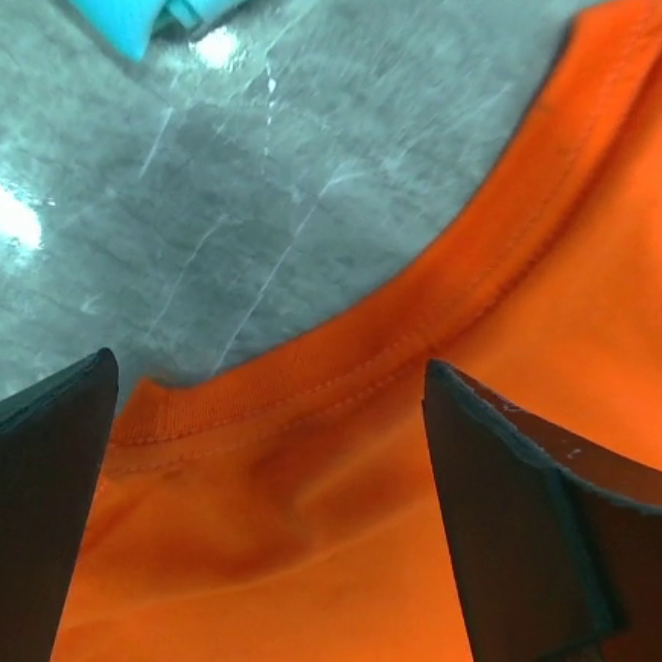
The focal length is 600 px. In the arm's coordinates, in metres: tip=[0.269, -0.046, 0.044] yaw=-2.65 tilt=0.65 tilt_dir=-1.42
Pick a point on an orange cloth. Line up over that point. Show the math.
Orange cloth: at (603, 285)
Going straight down, the gripper lands at: (245, 329)
Offset right in the picture ≈ 0.111 m
Offset up in the picture ≈ 0.012 m
Picture right, in the arm's axes = (cos(yaw), sin(yaw)) = (cos(-2.65), sin(-2.65)) = (-0.882, -0.472)
Picture up, in the arm's axes = (-sin(yaw), cos(yaw)) = (0.472, -0.882)
Move = offset right · picture right + offset up · picture up = 0.111 · (-0.882, -0.472) + 0.012 · (0.472, -0.882) = (-0.092, -0.063) m
Target = tip + move = (0.269, -0.046) + (-0.092, -0.063) = (0.177, -0.109) m
Distance to move = √((-0.092)² + (-0.063)²) = 0.112 m
Lined up already (within 0.02 m)? 0.112 ≥ 0.02, so no
